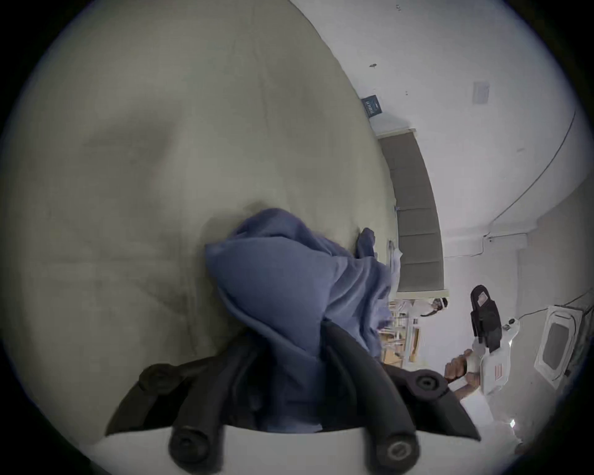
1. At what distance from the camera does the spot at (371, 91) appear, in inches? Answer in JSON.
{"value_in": 31.0}
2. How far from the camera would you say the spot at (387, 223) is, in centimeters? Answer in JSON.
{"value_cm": 69.9}
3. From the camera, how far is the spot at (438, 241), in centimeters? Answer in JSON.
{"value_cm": 79.2}
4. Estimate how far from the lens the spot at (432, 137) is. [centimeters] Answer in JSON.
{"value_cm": 103.5}
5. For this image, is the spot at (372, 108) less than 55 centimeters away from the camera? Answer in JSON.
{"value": false}
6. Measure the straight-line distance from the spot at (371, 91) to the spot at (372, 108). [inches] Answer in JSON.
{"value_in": 5.8}
